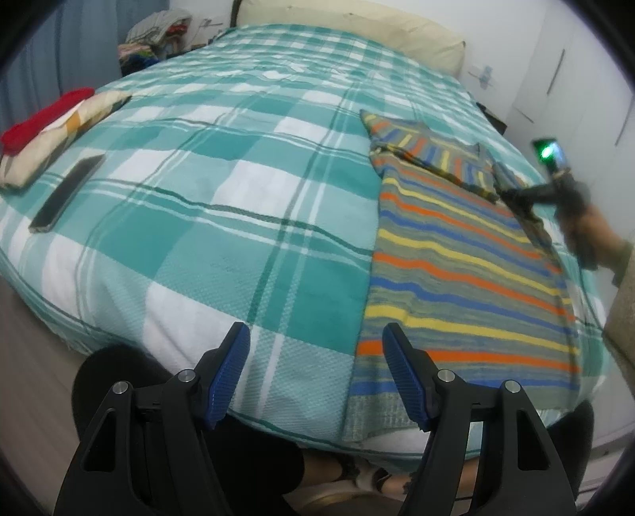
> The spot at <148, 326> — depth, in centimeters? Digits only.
14.3
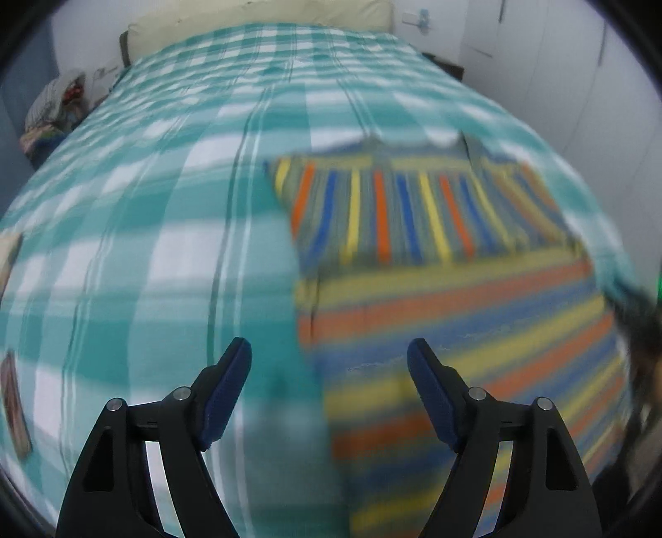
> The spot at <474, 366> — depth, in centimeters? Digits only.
15.2
